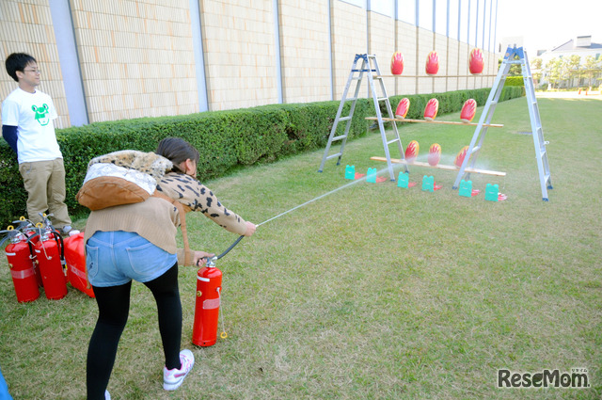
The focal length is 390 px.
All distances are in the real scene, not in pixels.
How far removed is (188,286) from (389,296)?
69.9 inches

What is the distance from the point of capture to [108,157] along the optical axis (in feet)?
6.13

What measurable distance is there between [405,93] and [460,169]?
1428cm

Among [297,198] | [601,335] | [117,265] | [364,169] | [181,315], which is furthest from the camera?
[364,169]

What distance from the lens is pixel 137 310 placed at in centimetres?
315

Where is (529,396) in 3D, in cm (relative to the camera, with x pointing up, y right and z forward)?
(-114, 132, 226)

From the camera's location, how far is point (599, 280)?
3.48 m

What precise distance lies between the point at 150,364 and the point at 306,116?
26.1 ft

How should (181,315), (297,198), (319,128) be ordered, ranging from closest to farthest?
(181,315)
(297,198)
(319,128)

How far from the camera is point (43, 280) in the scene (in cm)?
329

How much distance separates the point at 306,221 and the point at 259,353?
8.41ft

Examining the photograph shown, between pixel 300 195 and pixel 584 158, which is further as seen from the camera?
pixel 584 158

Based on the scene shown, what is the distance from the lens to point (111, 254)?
1.84 metres

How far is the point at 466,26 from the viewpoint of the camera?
95.3 ft

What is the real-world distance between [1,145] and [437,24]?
24.5 meters

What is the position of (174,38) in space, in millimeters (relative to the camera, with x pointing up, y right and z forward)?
(3291, -2573, 7902)

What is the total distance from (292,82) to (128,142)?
268 inches

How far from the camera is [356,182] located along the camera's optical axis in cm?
698

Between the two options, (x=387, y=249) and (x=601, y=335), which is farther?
(x=387, y=249)

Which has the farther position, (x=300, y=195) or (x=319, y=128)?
(x=319, y=128)

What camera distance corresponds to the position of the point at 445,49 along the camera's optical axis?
2478 centimetres

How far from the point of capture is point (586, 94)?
40750 millimetres

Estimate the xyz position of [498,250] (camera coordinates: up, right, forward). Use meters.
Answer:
(-0.54, 2.09, 4.12)
